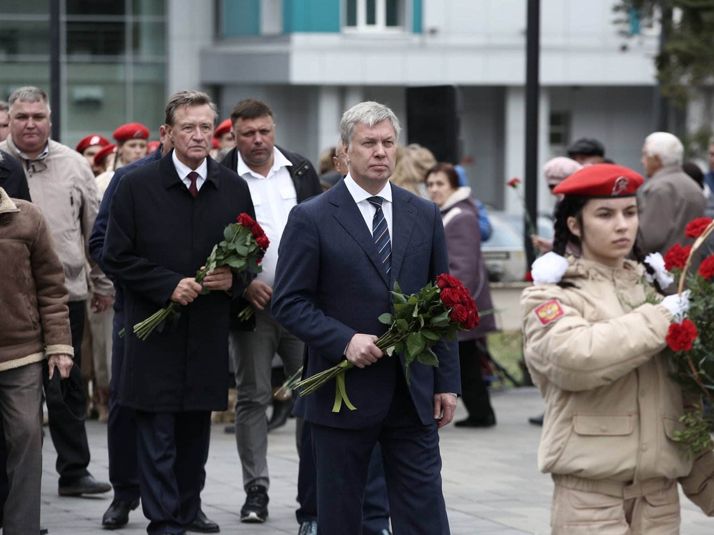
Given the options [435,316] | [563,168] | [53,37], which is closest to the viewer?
[435,316]

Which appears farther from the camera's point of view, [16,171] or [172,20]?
[172,20]

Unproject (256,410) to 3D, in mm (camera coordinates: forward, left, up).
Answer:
(13606, 557, -795)

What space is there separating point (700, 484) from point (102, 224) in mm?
4725

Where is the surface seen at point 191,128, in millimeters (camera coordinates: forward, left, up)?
(11999, 813, 684)

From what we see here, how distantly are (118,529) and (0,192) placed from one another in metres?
2.27

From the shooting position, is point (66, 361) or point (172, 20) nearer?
point (66, 361)

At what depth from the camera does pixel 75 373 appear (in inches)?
475

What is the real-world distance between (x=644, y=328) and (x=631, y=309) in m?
0.50

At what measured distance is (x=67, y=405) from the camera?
12.1 m

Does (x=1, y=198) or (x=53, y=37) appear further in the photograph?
(x=53, y=37)

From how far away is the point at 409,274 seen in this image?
9497mm

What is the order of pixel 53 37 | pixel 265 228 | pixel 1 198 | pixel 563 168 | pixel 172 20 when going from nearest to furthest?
pixel 1 198, pixel 265 228, pixel 563 168, pixel 53 37, pixel 172 20

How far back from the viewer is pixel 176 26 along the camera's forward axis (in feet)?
253

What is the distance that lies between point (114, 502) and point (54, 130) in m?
11.8

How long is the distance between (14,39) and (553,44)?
54.4 feet

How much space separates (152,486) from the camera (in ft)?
38.8

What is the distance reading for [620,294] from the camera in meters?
9.35

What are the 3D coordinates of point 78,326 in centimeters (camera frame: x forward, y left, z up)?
(1483, 169, -36)

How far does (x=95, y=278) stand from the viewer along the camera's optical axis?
55.0 ft

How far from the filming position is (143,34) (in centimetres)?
7509

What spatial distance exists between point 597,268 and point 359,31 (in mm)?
66188

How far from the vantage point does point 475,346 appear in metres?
19.5
